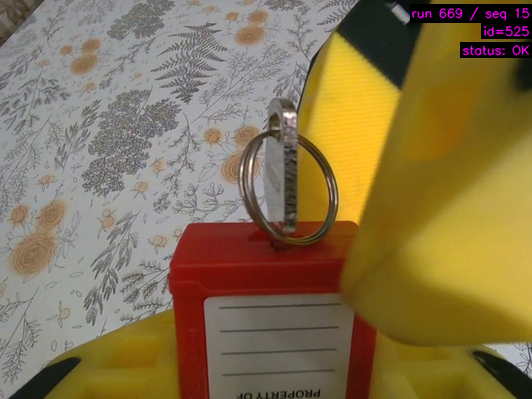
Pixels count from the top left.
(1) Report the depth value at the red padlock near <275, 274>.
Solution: around 5.7 cm
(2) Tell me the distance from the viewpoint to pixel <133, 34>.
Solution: around 47.5 cm
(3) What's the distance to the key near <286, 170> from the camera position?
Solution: around 6.3 cm
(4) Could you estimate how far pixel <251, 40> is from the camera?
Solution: around 43.2 cm
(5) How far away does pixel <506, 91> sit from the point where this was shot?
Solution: around 2.9 cm
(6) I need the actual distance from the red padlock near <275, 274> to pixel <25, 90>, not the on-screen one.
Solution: around 53.8 cm
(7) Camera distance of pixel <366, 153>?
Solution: around 9.6 cm
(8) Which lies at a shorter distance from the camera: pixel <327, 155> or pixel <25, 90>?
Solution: pixel <327, 155>
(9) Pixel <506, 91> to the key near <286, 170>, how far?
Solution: around 3.9 cm
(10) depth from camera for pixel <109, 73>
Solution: around 43.8 cm
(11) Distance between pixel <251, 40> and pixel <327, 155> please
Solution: around 39.4 cm
